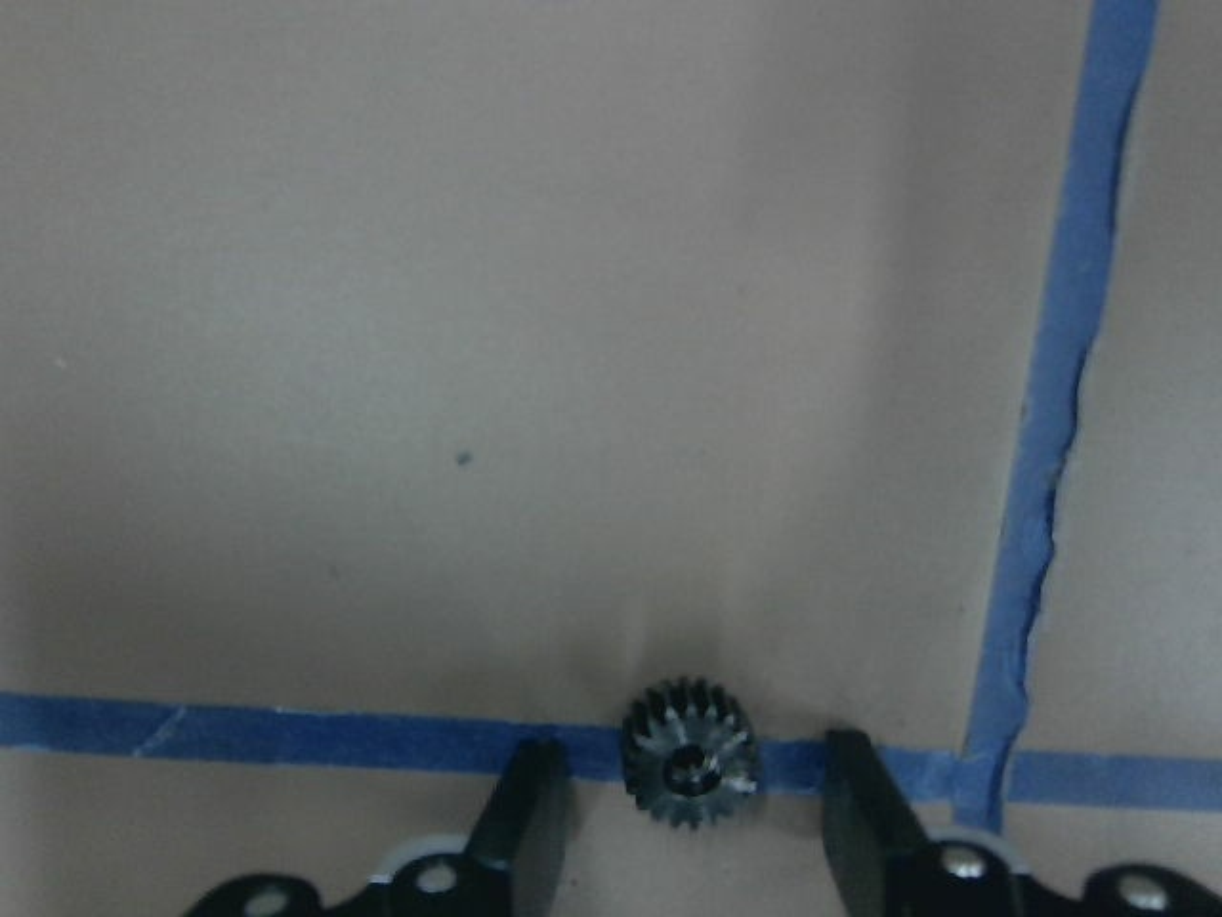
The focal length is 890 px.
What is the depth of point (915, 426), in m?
0.142
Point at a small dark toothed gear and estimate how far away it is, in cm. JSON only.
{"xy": [690, 749], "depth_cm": 14.5}
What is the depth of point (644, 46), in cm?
13.0
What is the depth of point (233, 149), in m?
0.132
